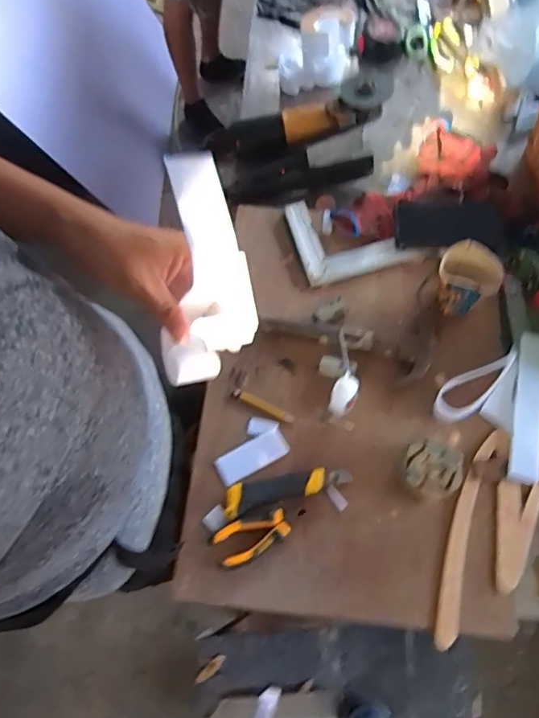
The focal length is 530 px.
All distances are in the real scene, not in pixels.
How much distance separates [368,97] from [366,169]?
0.11 metres

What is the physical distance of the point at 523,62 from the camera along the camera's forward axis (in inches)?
30.00

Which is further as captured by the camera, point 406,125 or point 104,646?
point 104,646

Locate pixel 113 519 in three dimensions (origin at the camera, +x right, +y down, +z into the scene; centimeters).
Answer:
(-14.5, 15.1, 50.6)

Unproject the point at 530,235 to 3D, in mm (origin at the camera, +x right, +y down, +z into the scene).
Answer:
(398, -187, 787)

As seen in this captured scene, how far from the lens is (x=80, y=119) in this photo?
5.423 ft

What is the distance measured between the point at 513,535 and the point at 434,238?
1.524ft

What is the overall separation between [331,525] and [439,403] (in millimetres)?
217

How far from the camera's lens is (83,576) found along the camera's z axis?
1.738 ft

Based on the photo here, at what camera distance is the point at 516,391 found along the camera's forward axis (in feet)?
2.35

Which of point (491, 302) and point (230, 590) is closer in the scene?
point (230, 590)

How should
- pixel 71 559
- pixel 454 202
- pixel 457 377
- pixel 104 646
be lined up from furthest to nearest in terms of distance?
1. pixel 104 646
2. pixel 454 202
3. pixel 457 377
4. pixel 71 559

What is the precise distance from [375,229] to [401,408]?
0.30 metres

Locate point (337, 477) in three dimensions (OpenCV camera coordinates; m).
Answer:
(0.091, 0.158, 0.703)

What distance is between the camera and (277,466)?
0.71 meters

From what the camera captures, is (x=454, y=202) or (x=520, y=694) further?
(x=520, y=694)

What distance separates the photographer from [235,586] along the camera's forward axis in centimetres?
64.9

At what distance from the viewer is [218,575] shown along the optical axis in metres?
0.66

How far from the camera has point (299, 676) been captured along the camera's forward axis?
0.79 meters

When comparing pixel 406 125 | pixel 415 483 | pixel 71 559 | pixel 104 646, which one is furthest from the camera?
pixel 104 646

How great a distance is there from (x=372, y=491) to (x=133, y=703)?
952 millimetres

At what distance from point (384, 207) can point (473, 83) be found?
345mm

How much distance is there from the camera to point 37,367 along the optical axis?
0.38 m
